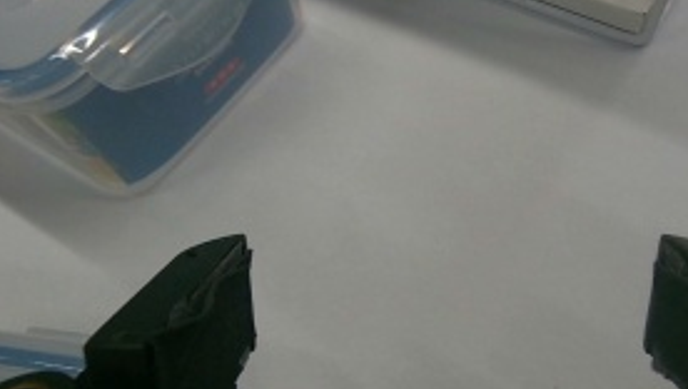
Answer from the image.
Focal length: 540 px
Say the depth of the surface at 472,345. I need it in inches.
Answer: 6.5 inches
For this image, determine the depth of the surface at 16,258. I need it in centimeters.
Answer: 21.3 centimeters
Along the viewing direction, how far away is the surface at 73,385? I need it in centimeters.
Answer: 6.6 centimeters
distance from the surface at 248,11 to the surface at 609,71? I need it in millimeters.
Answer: 141 millimeters
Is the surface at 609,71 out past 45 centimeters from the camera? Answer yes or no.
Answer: no
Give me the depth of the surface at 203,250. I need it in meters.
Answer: 0.091 meters
